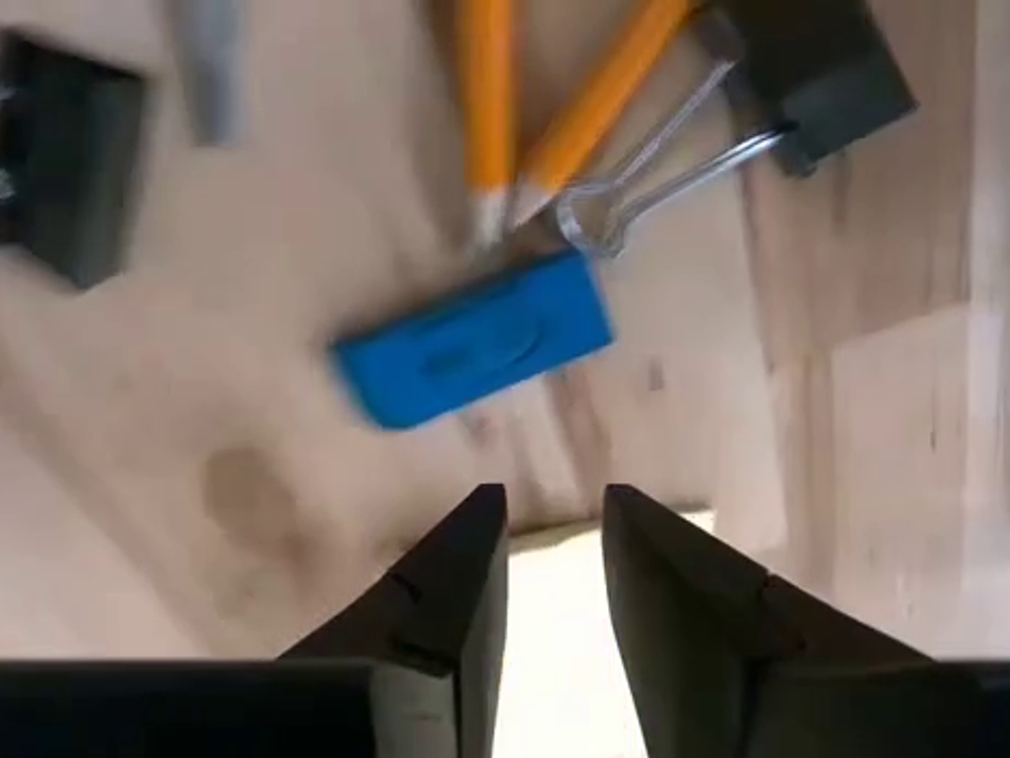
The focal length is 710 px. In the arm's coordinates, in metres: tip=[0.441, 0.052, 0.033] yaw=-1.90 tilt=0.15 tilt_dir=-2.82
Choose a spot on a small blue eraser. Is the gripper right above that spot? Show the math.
Small blue eraser: pixel (469, 335)
Going straight down, the gripper lands at: (536, 405)
Gap right in the image ≈ -0.013 m
Gap up in the image ≈ 0.018 m
Image right, in the arm's axes = (cos(yaw), sin(yaw)) = (cos(-1.90), sin(-1.90)) = (-0.323, -0.946)
Image up, in the arm's axes = (-sin(yaw), cos(yaw)) = (0.946, -0.323)
Move = gap right · image right + gap up · image up = -0.013 · (-0.323, -0.946) + 0.018 · (0.946, -0.323) = (0.021, 0.006) m
New position = tip + move = (0.441, 0.052) + (0.021, 0.006) = (0.462, 0.058) m
Length of the move = √(0.021² + 0.006²) = 0.022 m
Lined up (within 0.02 m)? 0.022 ≥ 0.02, so no
